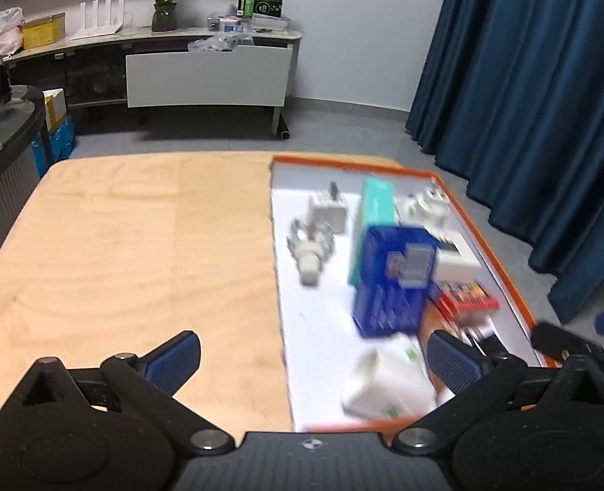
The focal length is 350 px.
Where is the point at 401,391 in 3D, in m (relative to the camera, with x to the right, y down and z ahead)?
(0.068, 0.101, 0.222)

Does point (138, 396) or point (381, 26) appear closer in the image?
point (138, 396)

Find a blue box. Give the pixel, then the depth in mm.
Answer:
(395, 280), 291 mm

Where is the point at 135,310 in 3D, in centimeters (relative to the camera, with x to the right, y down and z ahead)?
(-14.3, 5.4, 27.5)

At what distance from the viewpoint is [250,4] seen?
124.7 centimetres

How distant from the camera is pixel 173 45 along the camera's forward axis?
42.54 inches

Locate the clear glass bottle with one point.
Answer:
(312,240)

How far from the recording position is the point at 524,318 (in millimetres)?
299

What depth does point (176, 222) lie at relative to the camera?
0.37 m

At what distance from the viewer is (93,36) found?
107.3 centimetres

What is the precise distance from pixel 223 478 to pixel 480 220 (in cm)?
135.8

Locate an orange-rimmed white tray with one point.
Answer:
(491, 262)

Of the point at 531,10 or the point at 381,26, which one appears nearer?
the point at 531,10

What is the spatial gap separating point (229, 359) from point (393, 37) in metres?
1.75

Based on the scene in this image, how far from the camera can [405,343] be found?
290mm

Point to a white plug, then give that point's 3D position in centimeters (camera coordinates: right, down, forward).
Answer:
[328, 212], at (2.9, -3.6, 38.0)

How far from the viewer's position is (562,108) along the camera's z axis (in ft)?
2.77

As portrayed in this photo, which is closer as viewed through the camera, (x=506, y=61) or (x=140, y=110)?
(x=506, y=61)

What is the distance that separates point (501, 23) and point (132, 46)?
140.7cm

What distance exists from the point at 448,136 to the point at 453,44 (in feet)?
1.43

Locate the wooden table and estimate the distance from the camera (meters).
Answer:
(128, 252), 0.325 meters

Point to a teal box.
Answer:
[376, 214]

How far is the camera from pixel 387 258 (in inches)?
11.12
